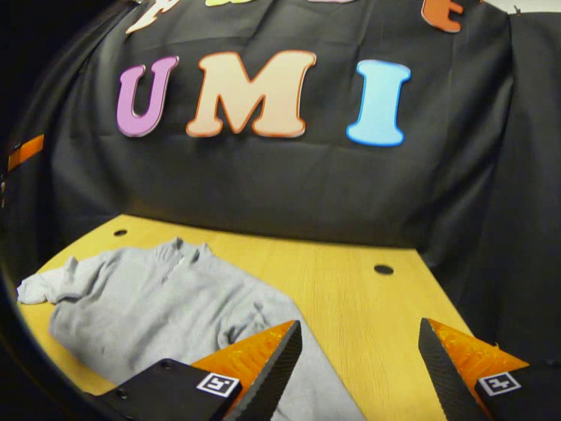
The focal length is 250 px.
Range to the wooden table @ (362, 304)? 44.2 centimetres
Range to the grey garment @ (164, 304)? 38.2 centimetres
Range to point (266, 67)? 63.0 centimetres
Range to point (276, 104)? 65.9 centimetres
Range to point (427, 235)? 66.6 centimetres
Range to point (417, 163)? 60.7 centimetres
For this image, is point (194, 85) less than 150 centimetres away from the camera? Yes
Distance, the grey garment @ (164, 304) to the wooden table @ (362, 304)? 39.1 centimetres
